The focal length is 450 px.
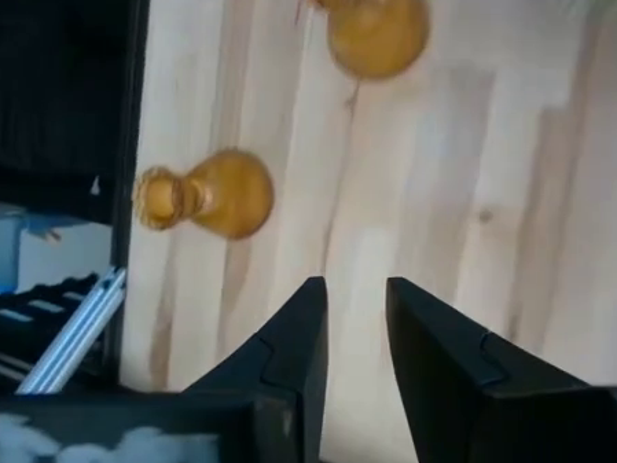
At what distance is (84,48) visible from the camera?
1.290ft

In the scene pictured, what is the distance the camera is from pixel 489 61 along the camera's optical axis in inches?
10.67

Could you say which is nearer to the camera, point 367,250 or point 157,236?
point 367,250

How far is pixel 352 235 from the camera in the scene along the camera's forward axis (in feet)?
1.036

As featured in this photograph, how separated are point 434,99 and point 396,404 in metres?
0.212

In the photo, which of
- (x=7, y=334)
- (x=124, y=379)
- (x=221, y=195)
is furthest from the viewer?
(x=7, y=334)

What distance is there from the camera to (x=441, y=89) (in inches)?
11.14

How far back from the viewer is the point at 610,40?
0.805ft

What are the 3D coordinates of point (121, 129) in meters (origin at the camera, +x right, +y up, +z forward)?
(-0.160, 0.087, 0.384)

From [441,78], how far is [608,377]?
21.1 cm

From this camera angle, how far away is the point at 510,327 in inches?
11.06

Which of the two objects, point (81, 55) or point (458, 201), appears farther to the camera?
point (81, 55)

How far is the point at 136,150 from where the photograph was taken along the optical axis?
0.380 metres

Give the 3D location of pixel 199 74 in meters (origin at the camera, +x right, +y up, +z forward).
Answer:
(-0.085, 0.123, 0.349)

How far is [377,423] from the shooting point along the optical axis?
1.057 ft

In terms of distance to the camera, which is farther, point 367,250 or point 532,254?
point 367,250

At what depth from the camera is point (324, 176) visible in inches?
12.56

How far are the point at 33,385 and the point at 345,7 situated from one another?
355 mm

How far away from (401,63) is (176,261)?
236 millimetres

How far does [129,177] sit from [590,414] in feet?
1.291

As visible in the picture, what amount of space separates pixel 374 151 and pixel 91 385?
1.074 ft

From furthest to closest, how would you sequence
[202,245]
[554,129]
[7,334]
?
[7,334] → [202,245] → [554,129]

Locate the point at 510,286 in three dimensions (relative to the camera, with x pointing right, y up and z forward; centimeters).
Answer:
(12.9, -3.5, 27.9)
